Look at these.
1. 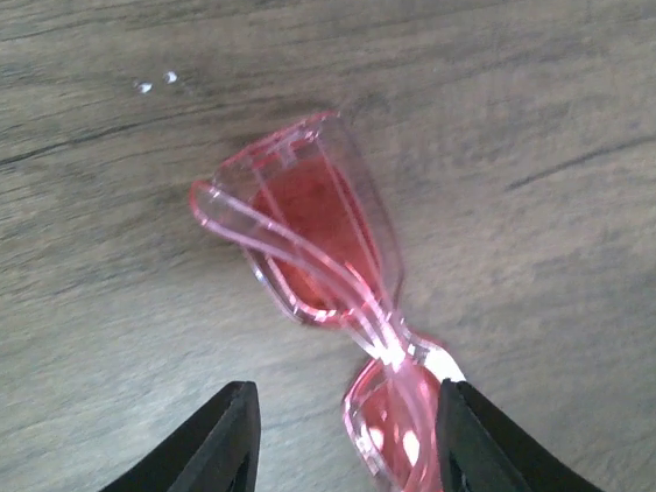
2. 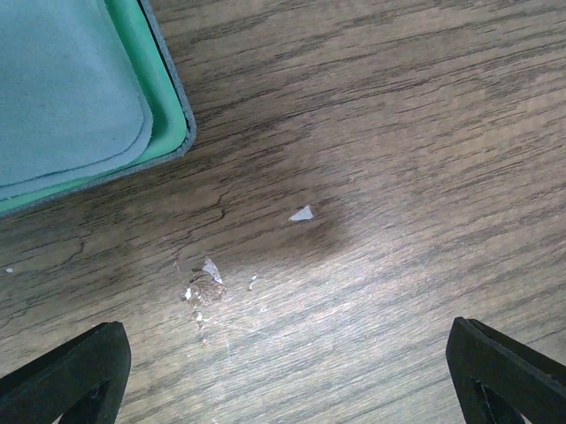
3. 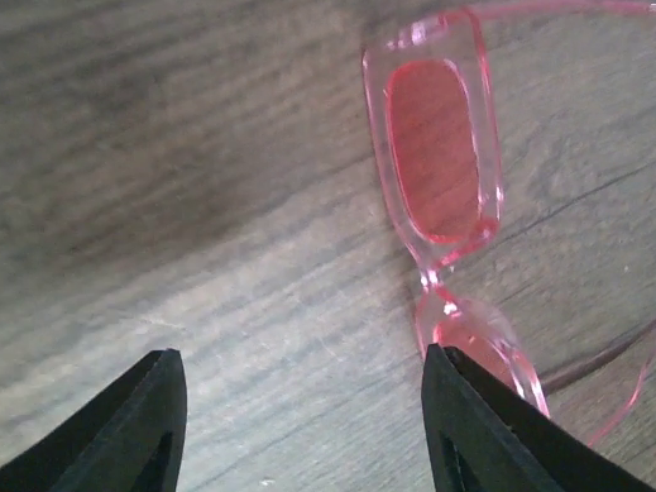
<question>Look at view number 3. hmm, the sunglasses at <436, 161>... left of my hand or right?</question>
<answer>Right.</answer>
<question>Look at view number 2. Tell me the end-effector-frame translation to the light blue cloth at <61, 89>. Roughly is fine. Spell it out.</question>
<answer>Left sixty-three millimetres, up sixty-three millimetres, forward twenty-nine millimetres.</answer>
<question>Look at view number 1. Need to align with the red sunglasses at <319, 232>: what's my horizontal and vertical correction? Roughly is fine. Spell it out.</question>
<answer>Left nine millimetres, up thirteen millimetres.</answer>
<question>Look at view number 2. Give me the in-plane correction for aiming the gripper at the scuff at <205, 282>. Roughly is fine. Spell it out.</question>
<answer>Left twenty-eight millimetres, up one millimetre.</answer>
